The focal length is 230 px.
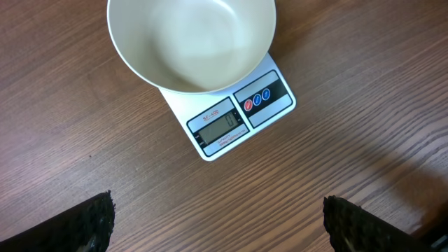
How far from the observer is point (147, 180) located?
311mm

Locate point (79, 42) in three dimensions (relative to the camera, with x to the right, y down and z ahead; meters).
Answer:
(-0.205, -0.119, 0.319)

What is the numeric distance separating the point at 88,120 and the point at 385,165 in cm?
43.4

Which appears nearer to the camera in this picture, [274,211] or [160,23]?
[160,23]

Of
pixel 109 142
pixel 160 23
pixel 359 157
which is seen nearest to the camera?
pixel 160 23

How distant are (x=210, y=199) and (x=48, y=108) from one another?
25.6 centimetres

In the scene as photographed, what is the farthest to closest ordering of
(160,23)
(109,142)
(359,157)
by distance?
(359,157) > (109,142) > (160,23)

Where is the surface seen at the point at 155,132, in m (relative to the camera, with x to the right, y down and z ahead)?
(-0.096, 0.008, 0.317)

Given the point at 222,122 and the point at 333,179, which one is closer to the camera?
the point at 222,122

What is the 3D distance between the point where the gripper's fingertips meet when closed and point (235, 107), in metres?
0.219

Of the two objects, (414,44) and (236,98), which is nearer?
(236,98)

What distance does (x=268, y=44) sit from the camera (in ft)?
0.771

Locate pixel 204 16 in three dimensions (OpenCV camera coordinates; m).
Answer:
(-0.027, -0.145, 0.300)

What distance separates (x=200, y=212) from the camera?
314 mm

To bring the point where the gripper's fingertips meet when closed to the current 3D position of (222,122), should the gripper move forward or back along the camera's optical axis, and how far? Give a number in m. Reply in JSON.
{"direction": "forward", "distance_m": 0.208}

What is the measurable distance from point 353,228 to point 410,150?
0.354m

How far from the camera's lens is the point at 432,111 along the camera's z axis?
34.8 cm

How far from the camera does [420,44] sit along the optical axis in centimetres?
35.5

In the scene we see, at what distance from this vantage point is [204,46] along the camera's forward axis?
0.983 ft

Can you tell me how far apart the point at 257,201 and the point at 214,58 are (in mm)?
207

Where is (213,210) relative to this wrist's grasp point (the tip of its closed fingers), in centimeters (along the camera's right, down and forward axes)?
(-1.5, 8.3, 22.0)

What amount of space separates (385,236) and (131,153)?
11.93 inches

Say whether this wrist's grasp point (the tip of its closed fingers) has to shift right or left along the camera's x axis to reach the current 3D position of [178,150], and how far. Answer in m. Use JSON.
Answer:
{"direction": "left", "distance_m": 0.064}

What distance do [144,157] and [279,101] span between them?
20.1 centimetres

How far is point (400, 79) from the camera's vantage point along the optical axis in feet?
1.141

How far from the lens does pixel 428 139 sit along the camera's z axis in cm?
34.4

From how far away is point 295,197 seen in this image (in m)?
0.324
